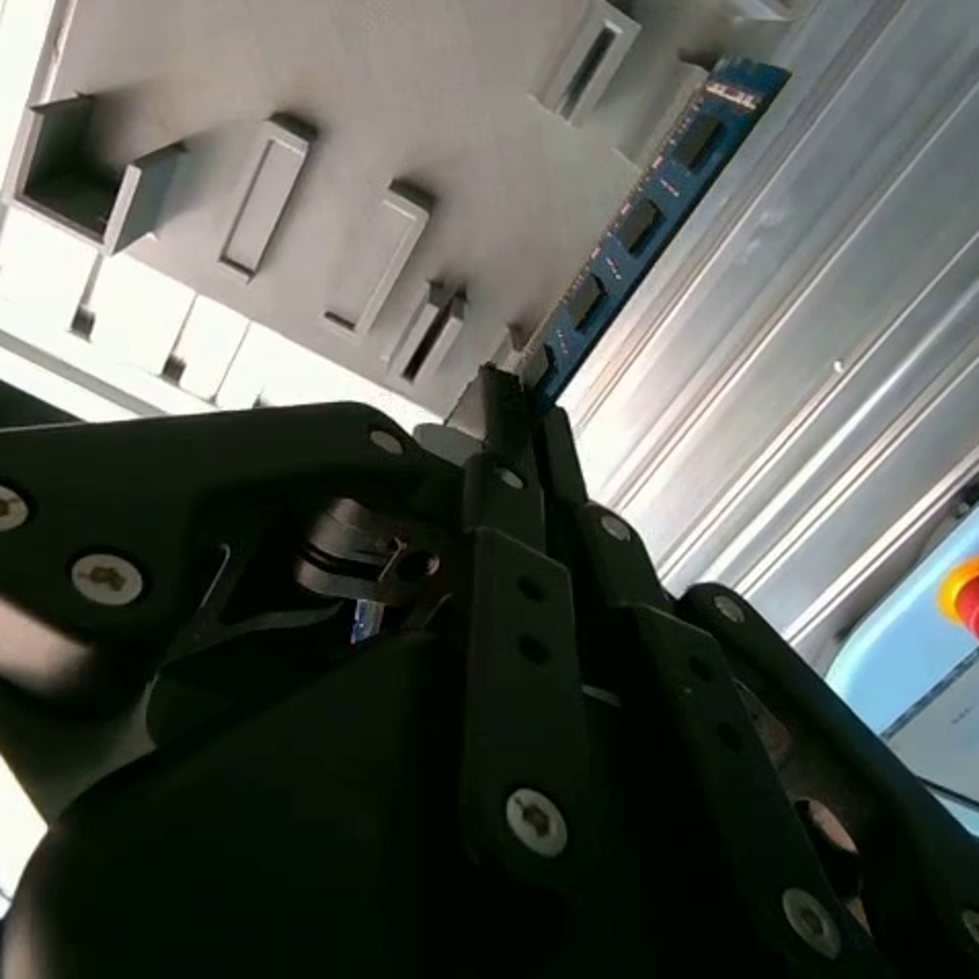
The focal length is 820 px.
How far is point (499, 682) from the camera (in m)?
0.08
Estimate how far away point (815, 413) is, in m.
0.34
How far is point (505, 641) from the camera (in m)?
0.09
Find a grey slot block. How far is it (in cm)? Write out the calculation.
Location: (282, 148)
Opposite edges: (238, 271), (292, 120)
Apparent size = sqrt((292 - 238)**2 + (271 - 120)**2) = 160 px
True size ~ 5.7 cm
Depth = focal length * true size / apparent size = 820 * 5.7 / 160 = 29.2 cm
